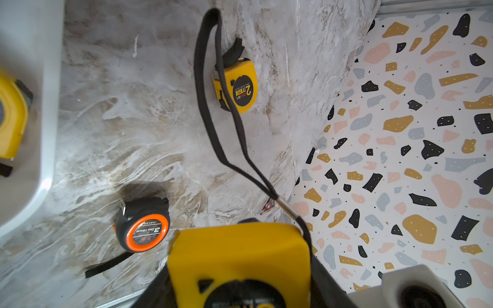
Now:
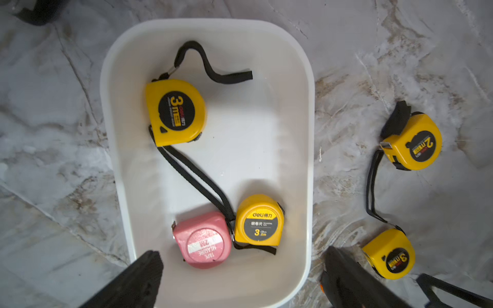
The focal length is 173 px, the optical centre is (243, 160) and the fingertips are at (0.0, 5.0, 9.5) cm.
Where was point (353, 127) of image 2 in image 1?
[188, 37]
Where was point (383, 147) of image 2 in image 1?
[214, 78]
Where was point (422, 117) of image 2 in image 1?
[249, 63]
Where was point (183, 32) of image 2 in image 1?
out of view
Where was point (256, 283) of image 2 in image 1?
out of view
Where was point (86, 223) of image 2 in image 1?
out of view
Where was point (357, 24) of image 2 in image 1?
out of view
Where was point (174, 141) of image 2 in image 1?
out of view
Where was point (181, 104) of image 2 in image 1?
out of view
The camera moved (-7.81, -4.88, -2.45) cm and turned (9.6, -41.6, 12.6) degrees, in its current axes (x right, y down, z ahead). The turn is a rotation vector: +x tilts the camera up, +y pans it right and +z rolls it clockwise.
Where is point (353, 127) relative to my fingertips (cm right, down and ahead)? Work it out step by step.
Same point in image 1: (188, 37)
Lens distortion: small
Corrected for the turn = (188, 37) rotated by (-9.6, 41.6, -12.6) degrees = (297, 77)
Parallax in x = 297 - 353 = -56 px
Pixels from centre = 297 - 243 = 54 px
Depth = (focal length · move right - pixels from centre · move ahead) / parallax = (173 · (-7.81) - 54 · (-2.45)) / (-56) = (-1351.13 - (-132.3)) / (-56) = -1218.83 / (-56) = 21.8 cm
Right of the camera ≈ 13.9 cm
Down from the camera ≈ -3.9 cm
From the fingertips = (right, down, depth) - fingertips = (13.9, -3.9, 21.8) - (0.0, 5.0, 9.5) = (13.9, -8.9, 12.3) cm
Would the fingertips close on that exact spot? no
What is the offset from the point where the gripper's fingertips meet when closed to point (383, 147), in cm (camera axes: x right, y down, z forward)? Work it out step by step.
Same point in image 1: (214, 78)
Lens distortion: small
Corrected for the turn = (214, 78) rotated by (-9.6, 41.6, -12.6) degrees = (331, 98)
Parallax in x = 331 - 383 = -52 px
Pixels from centre = 331 - 243 = 88 px
Depth = (focal length · move right - pixels from centre · move ahead) / parallax = (173 · (-7.81) - 88 · (-2.45)) / (-52) = (-1351.13 - (-215.6)) / (-52) = -1135.53 / (-52) = 21.8 cm
Right of the camera = (x - centre x) · depth / focal length = (383 - 243) · 21.8 / 173 = 17.6 cm
Down from the camera = (y - centre y) · depth / focal length = (147 - 160) · 21.8 / 173 = -1.6 cm
From the fingertips = (right, down, depth) - fingertips = (17.6, -1.6, 21.8) - (0.0, 5.0, 9.5) = (17.6, -6.6, 12.3) cm
Would the fingertips close on that exact spot? no
